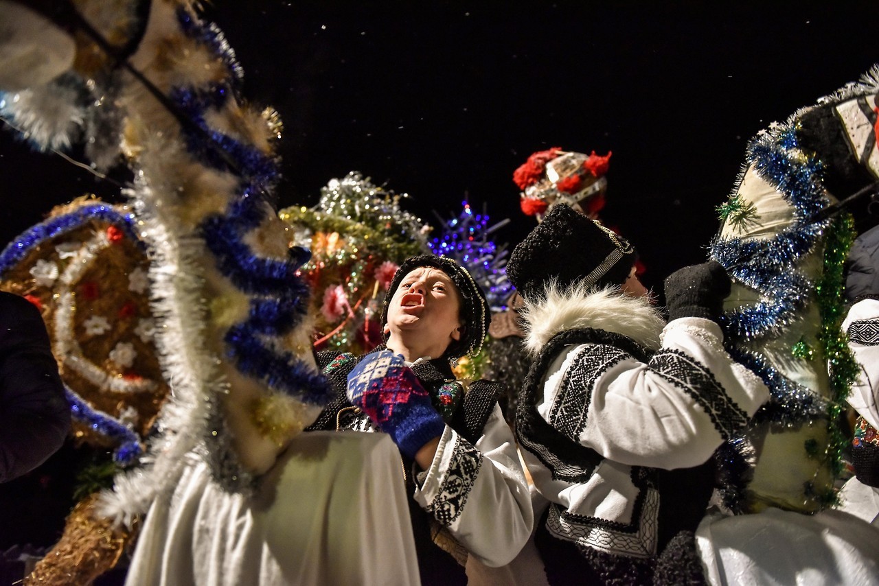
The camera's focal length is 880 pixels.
Which is at a greater distance from the camera, the white embroidered sleeve at (654, 398) or the knitted cap at (568, 254)? Answer: the knitted cap
Depth reading at the patterned mitten at (395, 401), in feet? Answer: approx. 5.2 feet
How far does the camera sit from the black glove, in feet? Answer: approx. 5.2 feet
depth from camera for the point at (143, 27)
Use feet. Answer: approx. 3.9 feet
